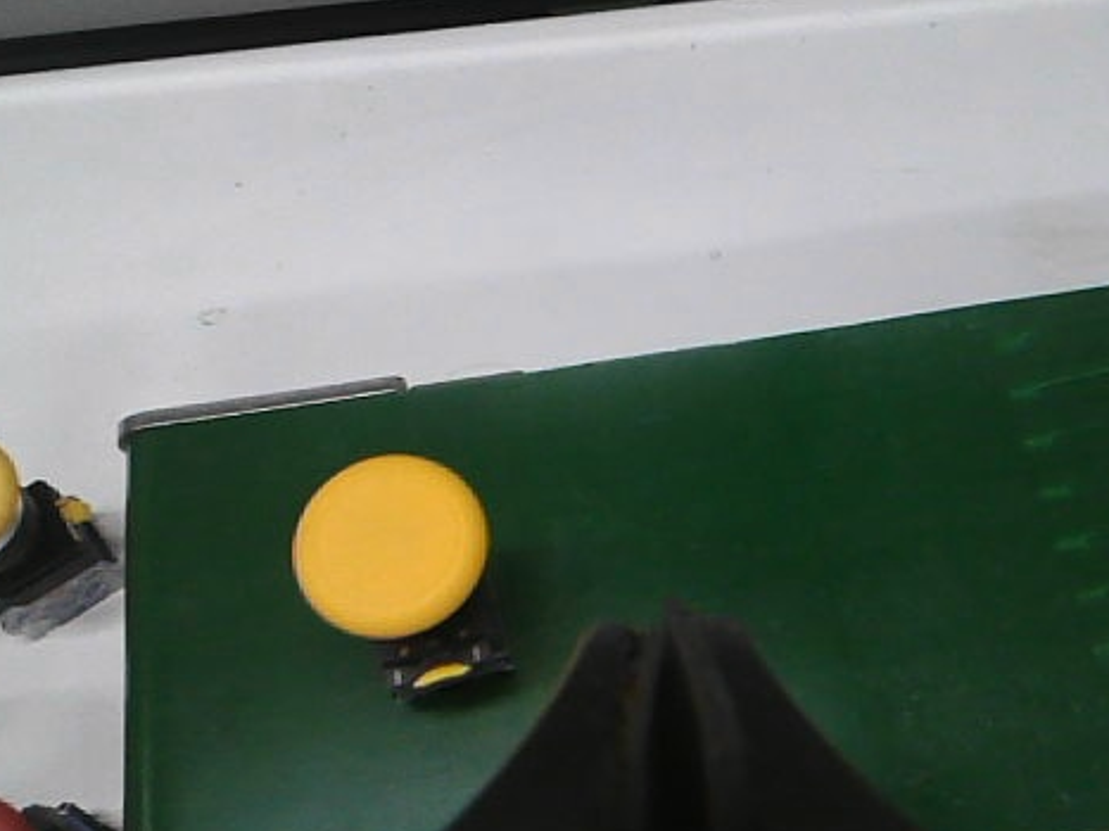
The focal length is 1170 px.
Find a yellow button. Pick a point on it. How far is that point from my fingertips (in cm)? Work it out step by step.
Where the fingertips would meet: at (650, 769), depth ≈ 11.6 cm
Yellow button: at (393, 537), depth ≈ 26.6 cm
Forward = object depth - fingertip depth = 26.6 - 11.6 = 15.0 cm
Right of the fingertips ≈ -5.9 cm
Down from the fingertips ≈ -1.0 cm
Total distance = sqrt(forward^2 + right^2 + down^2) = sqrt(15.0^2 + (-5.9)^2 + (-1.0)^2) = 16.1 cm
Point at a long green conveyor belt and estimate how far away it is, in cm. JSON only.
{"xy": [998, 530], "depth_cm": 31.5}
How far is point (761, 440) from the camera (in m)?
0.33
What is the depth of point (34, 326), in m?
0.41
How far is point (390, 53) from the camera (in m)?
0.46
